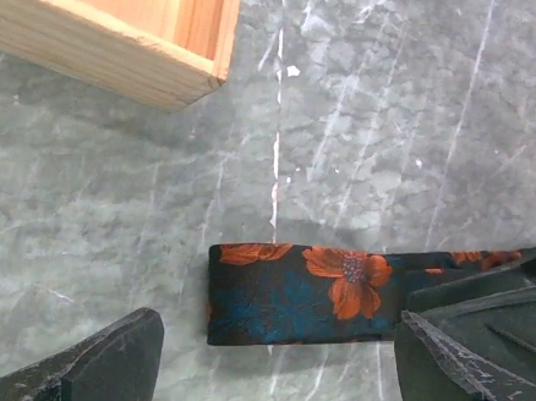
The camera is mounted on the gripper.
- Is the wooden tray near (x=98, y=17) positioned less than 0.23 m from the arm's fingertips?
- Yes.
